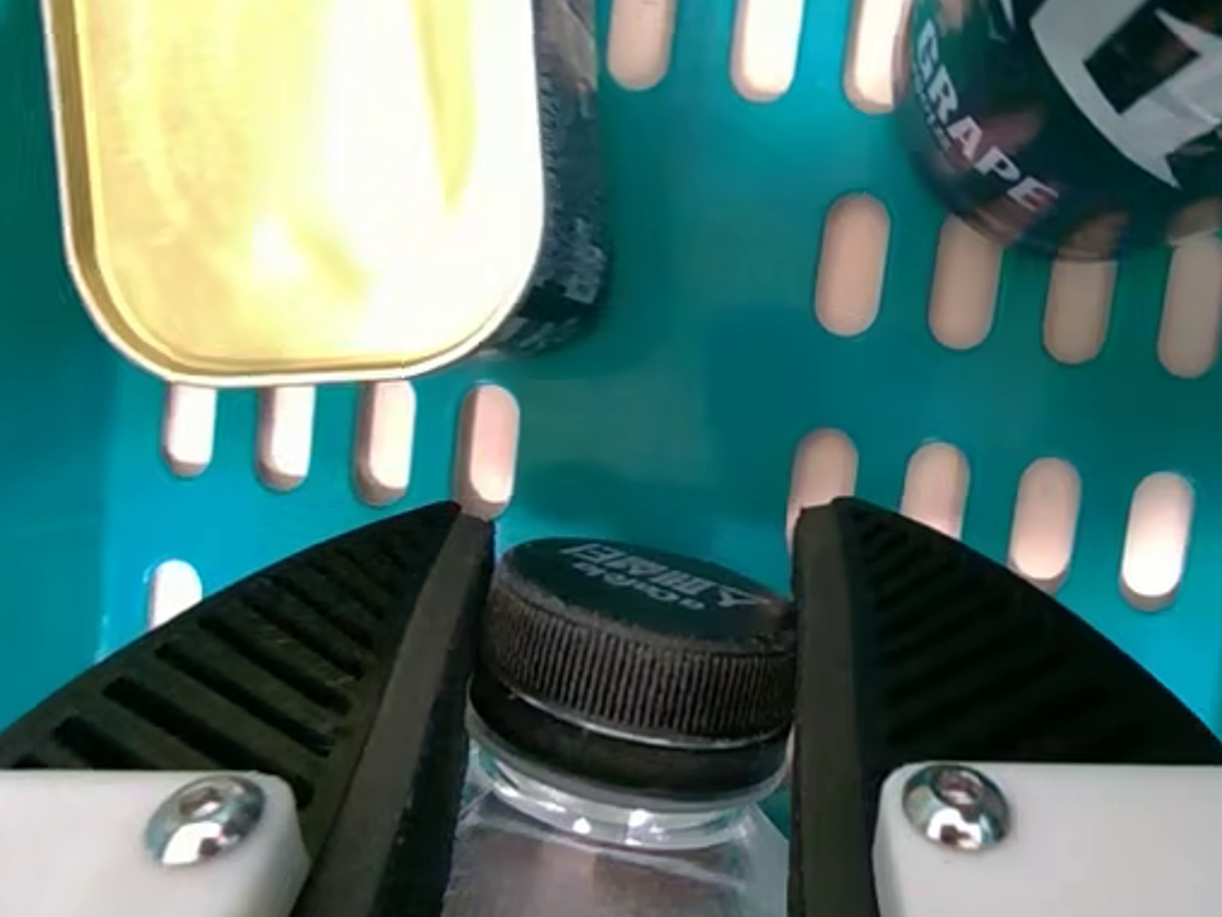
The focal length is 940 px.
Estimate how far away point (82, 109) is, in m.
0.105
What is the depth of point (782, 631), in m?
0.111
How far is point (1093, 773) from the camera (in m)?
0.070
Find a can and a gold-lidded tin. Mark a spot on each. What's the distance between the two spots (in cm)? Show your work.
Can: pixel (1134, 61), depth ≈ 7.1 cm
Gold-lidded tin: pixel (294, 83), depth ≈ 10.3 cm
Offset in the image plane ≈ 7.9 cm
Depth offset = 10.3 - 7.1 = 3.2 cm
Distance = √(offset in the image plane² + depth offset²) = √(7.9² + 3.2²) = 8.5 cm
